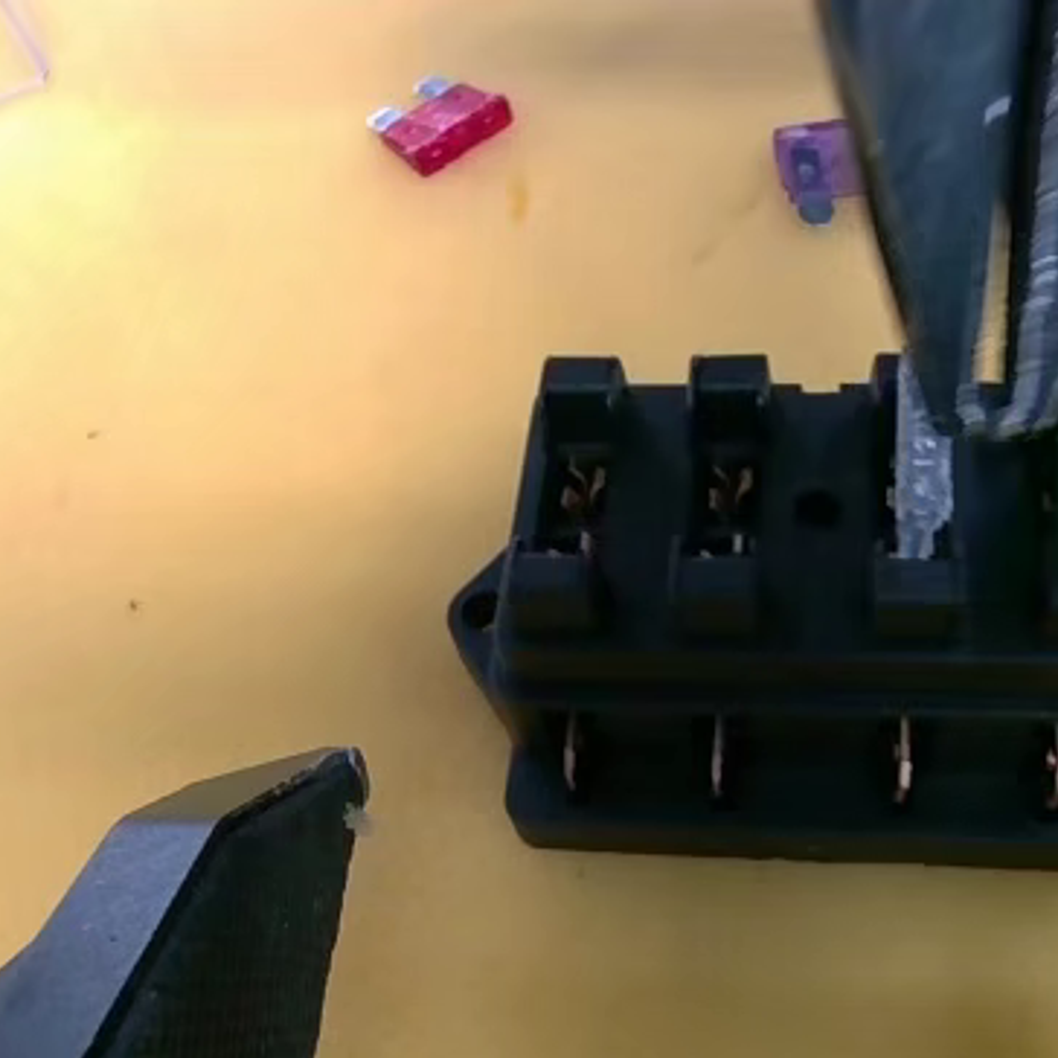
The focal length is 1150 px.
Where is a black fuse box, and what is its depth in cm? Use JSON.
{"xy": [818, 626], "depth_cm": 10.4}
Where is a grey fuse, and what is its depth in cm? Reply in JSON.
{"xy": [925, 504], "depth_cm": 10.4}
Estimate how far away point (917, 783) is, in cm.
11.5
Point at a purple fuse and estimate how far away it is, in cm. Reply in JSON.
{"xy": [806, 161], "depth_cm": 16.7}
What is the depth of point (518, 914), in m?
0.120
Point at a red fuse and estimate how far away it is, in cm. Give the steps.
Pixel: (443, 126)
Edges: (393, 149), (487, 92)
Size in pixels = √((487 - 393)² + (149 - 92)²) = 110 px
True size ≈ 1.8 cm
Distance = focal length × true size / size in pixels = 1150 × 1.8 / 110 = 18.8 cm
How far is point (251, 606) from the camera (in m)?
0.143
